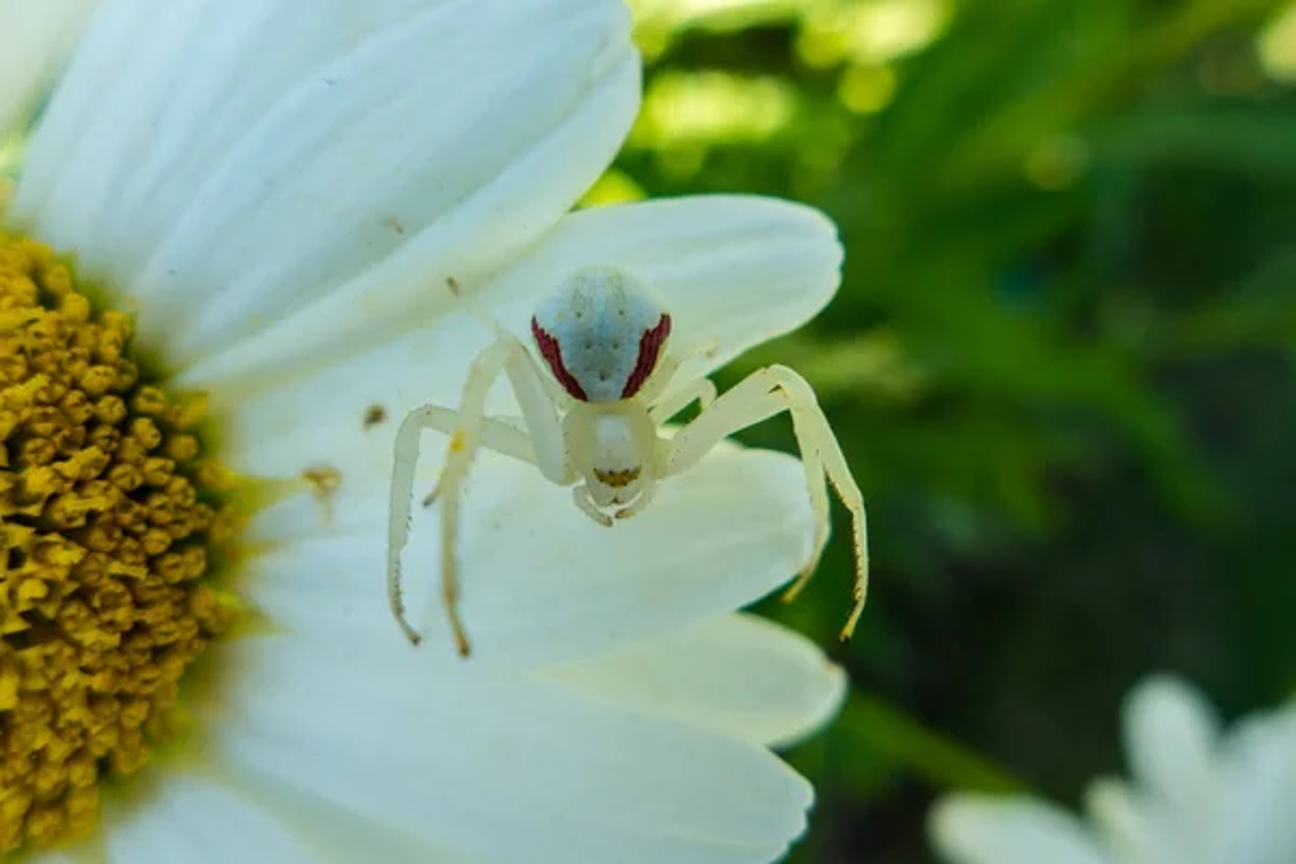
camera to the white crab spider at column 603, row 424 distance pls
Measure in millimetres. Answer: It's 94 millimetres away.
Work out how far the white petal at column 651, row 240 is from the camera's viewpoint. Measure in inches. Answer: I'd say 3.8 inches.
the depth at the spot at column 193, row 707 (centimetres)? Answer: It's about 10.5 centimetres away.
